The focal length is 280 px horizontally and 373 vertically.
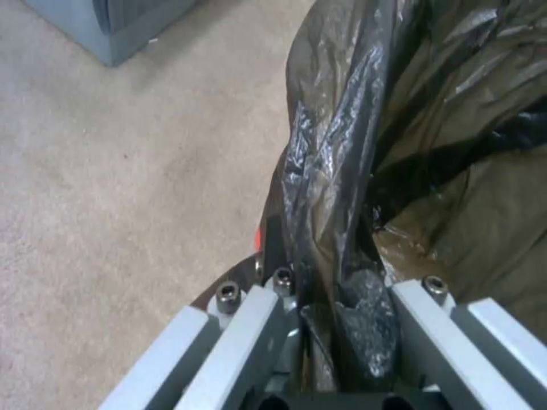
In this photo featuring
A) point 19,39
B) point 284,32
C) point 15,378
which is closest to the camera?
point 15,378

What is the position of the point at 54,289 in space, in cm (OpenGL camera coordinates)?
(-29.1, -8.0, -37.1)

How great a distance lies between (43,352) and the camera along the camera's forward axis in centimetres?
34.0

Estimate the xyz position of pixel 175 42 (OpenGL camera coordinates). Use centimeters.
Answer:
(-22.6, 28.9, -64.3)

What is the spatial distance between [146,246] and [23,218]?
164mm

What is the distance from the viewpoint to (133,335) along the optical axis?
1.251 ft

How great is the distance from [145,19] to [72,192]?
26.9 centimetres

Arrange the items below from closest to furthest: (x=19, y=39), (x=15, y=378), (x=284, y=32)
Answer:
(x=15, y=378) → (x=19, y=39) → (x=284, y=32)

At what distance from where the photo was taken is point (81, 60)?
1.759 ft

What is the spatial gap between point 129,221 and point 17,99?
24.5 cm

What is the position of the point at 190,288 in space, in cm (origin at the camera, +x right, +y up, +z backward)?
(-12.9, -9.3, -43.6)

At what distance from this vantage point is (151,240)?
445 mm

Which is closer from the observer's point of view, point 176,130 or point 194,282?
point 194,282

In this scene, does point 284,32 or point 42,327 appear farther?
point 284,32

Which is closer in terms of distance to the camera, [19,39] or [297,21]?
[19,39]

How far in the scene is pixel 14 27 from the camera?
0.514 meters

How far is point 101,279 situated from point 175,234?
116 mm

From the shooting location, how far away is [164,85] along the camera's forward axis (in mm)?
581

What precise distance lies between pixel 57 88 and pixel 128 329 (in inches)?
14.06

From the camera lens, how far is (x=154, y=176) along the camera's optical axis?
491mm

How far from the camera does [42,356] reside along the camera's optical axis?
33.8 cm

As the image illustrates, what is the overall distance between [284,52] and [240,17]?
14.0 cm

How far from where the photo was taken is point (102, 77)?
1.760 ft
